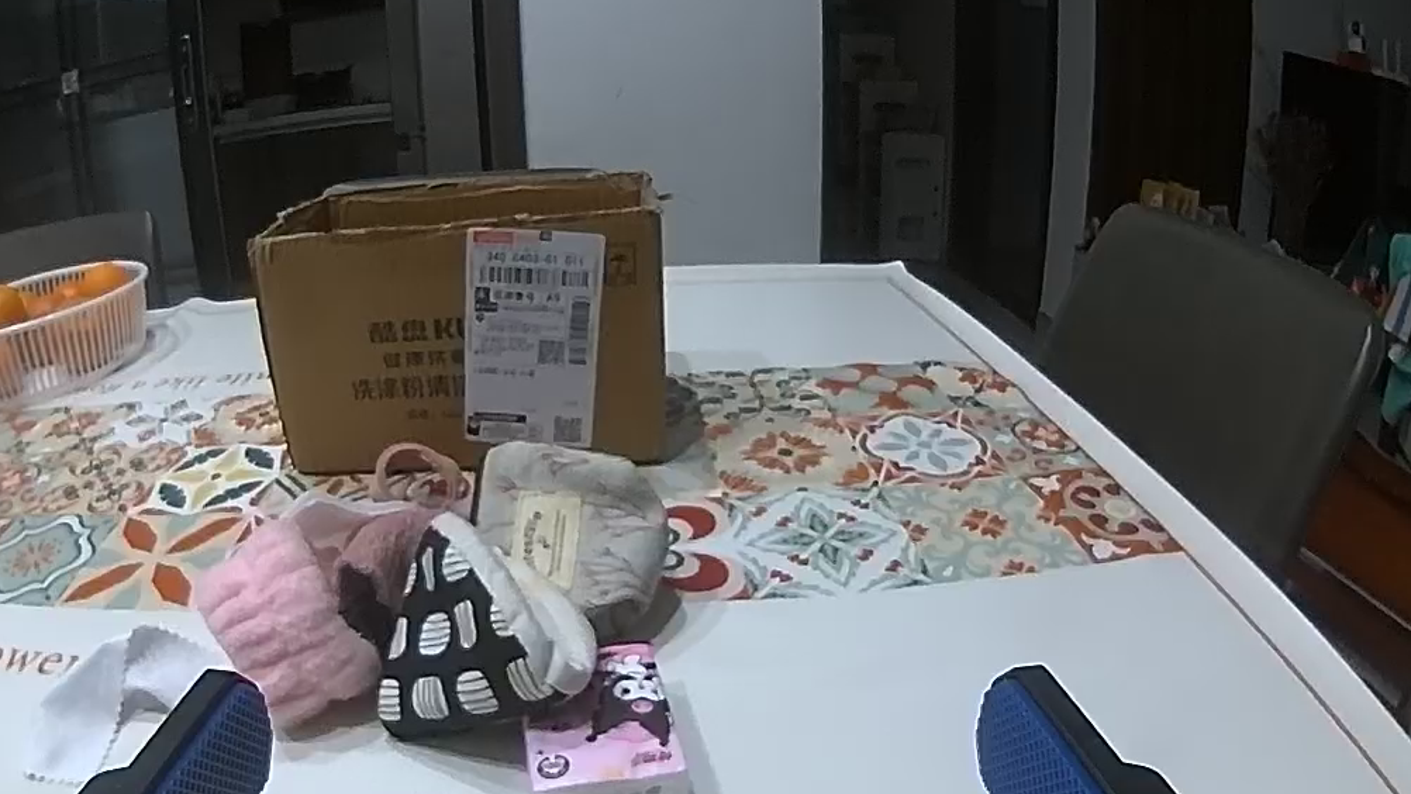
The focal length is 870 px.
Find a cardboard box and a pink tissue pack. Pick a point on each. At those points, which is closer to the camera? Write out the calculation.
Cardboard box: pixel (362, 273), depth ≈ 46.0 cm
Pink tissue pack: pixel (604, 756), depth ≈ 27.1 cm
Comparison: 27.1 < 46.0
Closer to the camera: pink tissue pack
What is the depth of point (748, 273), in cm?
90.5
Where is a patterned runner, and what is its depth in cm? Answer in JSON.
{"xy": [807, 476], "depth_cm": 49.7}
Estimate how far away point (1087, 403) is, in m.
0.628
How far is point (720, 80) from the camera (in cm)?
160.1
